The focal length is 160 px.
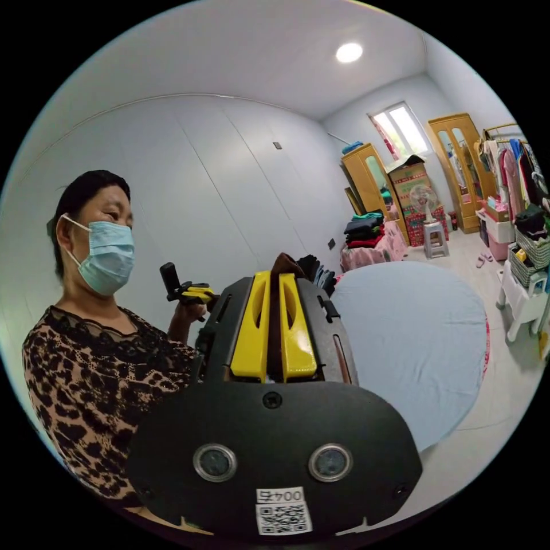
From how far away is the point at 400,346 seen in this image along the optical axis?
1.575ft

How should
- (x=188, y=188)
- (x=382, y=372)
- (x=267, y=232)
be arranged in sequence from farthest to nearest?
(x=267, y=232)
(x=188, y=188)
(x=382, y=372)

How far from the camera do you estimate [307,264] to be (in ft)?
3.275

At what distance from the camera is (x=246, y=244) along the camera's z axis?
97.9 centimetres

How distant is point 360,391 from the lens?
4.6 cm

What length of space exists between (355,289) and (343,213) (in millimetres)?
1224

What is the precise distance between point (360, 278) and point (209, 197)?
42.91 inches

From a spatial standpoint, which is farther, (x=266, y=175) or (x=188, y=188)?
(x=266, y=175)

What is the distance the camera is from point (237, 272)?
97.4 centimetres

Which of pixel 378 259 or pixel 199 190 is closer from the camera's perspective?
pixel 199 190

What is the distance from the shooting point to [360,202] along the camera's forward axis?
6.757 ft

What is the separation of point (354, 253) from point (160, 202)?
63.71 inches

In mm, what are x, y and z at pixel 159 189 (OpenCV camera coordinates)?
(-696, -539, 722)

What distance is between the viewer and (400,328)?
535mm

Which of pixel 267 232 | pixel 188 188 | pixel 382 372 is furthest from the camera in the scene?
pixel 267 232

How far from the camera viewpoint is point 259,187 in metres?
1.049

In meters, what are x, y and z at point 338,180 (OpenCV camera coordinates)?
(0.814, -1.279, 1.764)

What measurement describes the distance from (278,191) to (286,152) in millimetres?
527

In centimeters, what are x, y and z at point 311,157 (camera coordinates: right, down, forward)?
(40.0, -135.7, 146.9)

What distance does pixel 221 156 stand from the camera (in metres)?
0.883

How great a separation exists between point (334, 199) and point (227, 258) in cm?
144.1

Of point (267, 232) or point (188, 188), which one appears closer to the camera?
point (188, 188)

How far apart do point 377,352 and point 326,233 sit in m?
1.227
